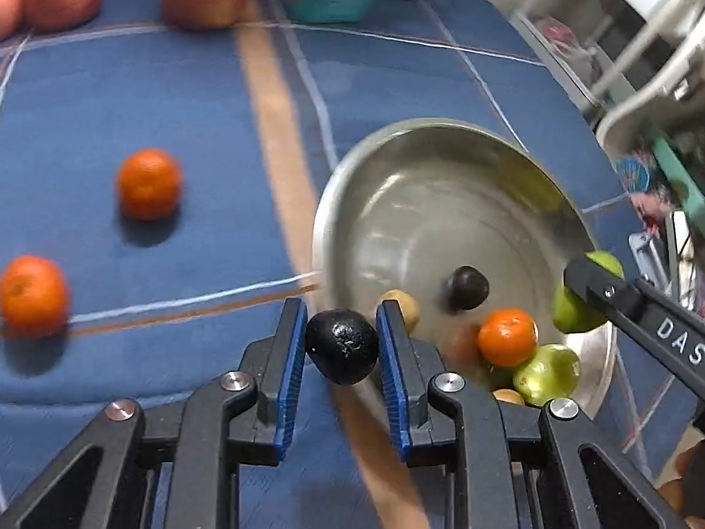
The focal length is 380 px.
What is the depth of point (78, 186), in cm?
18.3
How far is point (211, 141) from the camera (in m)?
0.223
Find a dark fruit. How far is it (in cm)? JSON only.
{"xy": [465, 288], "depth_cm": 21.5}
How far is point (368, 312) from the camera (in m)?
0.204
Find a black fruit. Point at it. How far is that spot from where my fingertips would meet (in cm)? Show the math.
Where the fingertips would meet: pixel (335, 307), depth: about 13.1 cm
Black fruit: pixel (343, 346), depth: about 10.7 cm
Ahead = object depth - fingertip depth = 10.7 - 13.1 = -2.4 cm
Right of the fingertips: about 0.2 cm
Down from the fingertips: about 0.6 cm
Straight-line distance = sqrt(ahead^2 + right^2 + down^2) = sqrt((-2.4)^2 + 0.2^2 + 0.6^2) = 2.5 cm
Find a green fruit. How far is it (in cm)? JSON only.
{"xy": [547, 375], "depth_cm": 18.2}
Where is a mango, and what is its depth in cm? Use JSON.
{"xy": [575, 312], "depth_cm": 15.5}
